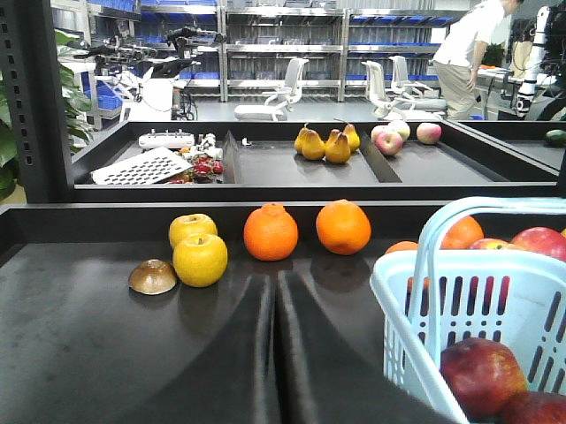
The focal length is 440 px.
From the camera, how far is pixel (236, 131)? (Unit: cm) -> The camera is 153.0 centimeters from pixel (236, 131).
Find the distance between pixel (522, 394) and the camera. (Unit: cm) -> The camera is 38.9 centimeters from pixel (522, 394).
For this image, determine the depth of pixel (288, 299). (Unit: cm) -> It's roughly 10.0 centimeters from the lens.
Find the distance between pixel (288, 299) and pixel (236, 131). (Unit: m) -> They're about 1.456 meters apart.
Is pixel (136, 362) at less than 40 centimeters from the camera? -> no
